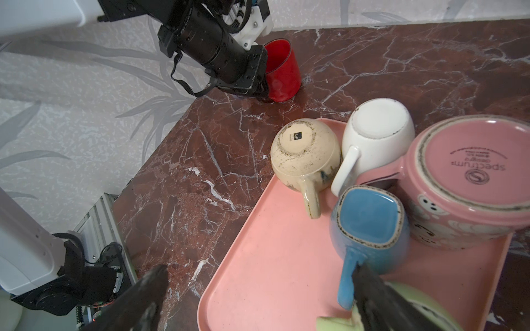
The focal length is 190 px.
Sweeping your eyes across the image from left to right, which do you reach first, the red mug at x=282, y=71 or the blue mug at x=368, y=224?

The red mug.

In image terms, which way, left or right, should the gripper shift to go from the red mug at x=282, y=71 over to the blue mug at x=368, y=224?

Right.

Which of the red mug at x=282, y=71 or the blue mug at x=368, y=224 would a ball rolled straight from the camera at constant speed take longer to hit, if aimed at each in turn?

The red mug.

